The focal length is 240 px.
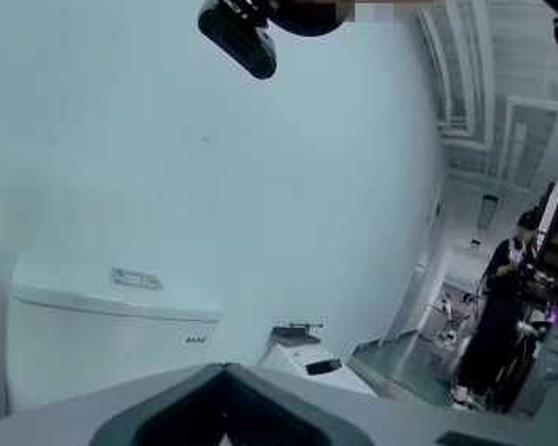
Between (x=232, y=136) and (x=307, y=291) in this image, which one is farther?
(x=307, y=291)

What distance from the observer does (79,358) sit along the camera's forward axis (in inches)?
9.50

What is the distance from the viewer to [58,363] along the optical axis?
217 millimetres

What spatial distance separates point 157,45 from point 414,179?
2.05 metres

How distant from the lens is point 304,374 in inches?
30.49

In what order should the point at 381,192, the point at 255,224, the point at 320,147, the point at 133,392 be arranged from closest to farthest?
1. the point at 133,392
2. the point at 255,224
3. the point at 320,147
4. the point at 381,192

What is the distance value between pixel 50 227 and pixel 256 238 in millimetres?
565

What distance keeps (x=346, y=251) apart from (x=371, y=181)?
39.9cm

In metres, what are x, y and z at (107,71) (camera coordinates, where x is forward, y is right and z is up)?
(0.366, -0.318, 0.320)

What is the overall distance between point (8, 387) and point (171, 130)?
587 millimetres

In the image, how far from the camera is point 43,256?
0.26 m

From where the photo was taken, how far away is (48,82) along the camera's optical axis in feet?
0.94

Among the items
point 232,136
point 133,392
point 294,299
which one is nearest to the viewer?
point 133,392

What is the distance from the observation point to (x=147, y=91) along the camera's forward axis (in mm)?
437

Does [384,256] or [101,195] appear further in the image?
[384,256]

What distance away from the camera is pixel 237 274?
2.399 ft

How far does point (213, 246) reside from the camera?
25.33 inches

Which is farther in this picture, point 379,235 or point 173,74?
point 379,235

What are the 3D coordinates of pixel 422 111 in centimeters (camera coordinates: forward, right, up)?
(188.1, 120.8, 92.1)

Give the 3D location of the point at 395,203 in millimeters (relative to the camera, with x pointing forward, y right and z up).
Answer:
(1679, 810, 141)

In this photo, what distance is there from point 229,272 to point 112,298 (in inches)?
17.40

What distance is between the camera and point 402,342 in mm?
3281

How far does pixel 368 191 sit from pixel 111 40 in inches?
48.80
